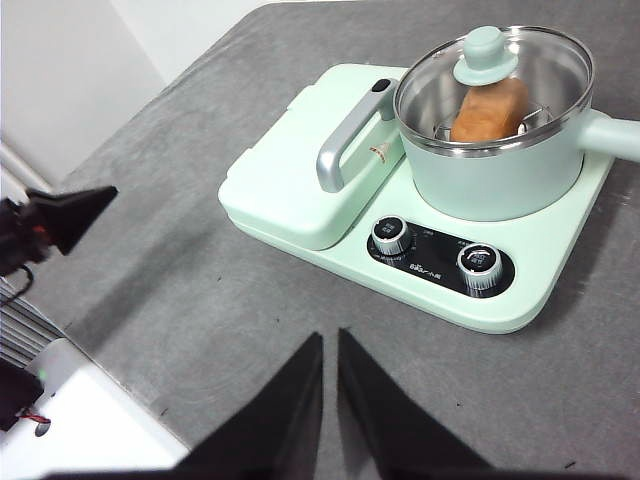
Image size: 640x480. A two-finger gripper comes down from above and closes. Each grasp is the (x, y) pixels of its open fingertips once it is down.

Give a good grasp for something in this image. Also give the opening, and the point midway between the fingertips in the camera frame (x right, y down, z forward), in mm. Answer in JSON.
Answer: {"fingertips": [[445, 274], [517, 266]], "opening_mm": 56, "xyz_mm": [124, 26, 369]}

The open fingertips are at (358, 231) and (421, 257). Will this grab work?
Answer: Yes

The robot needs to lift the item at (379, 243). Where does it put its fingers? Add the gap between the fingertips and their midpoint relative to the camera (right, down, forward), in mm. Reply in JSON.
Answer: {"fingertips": [[366, 222], [416, 261]], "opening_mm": 72, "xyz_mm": [58, 2, 419]}

